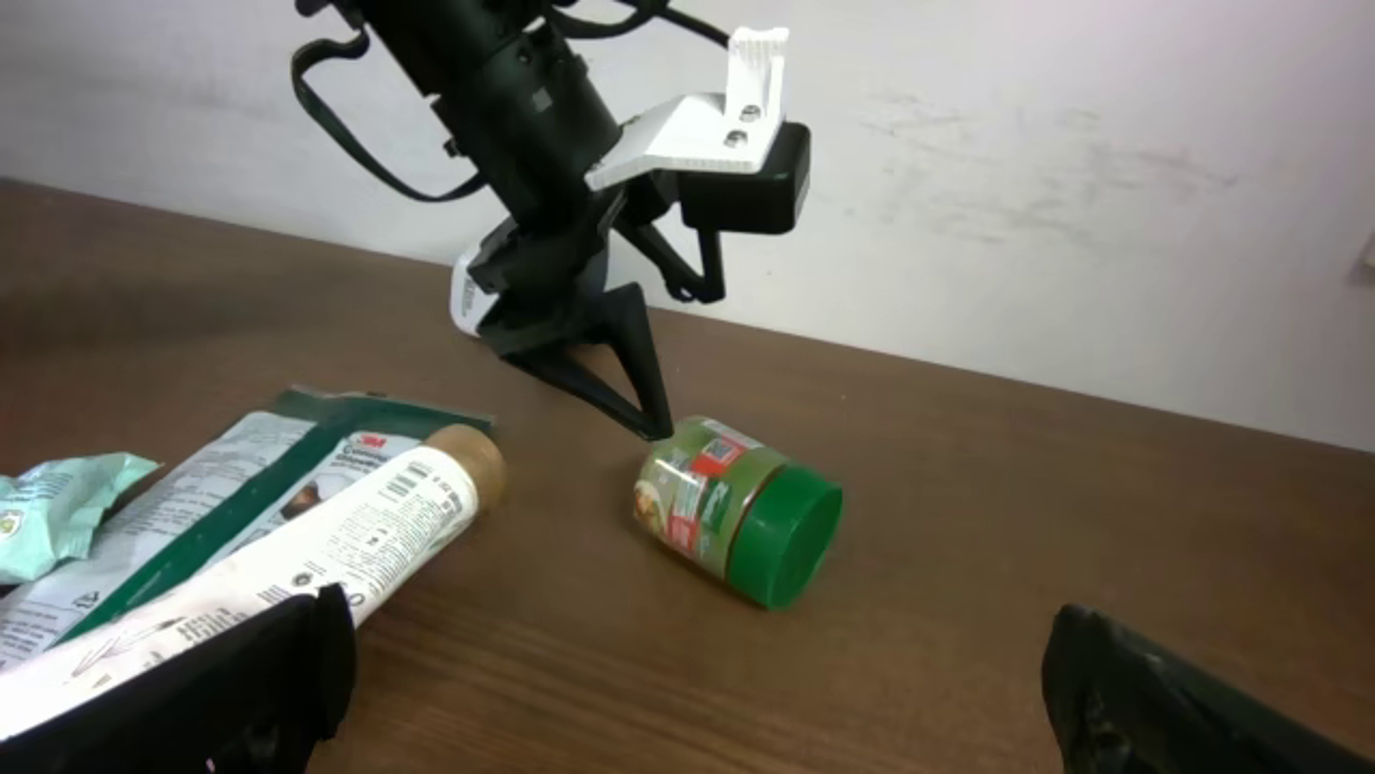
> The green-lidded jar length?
3.9 inches
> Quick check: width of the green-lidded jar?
2.5 inches
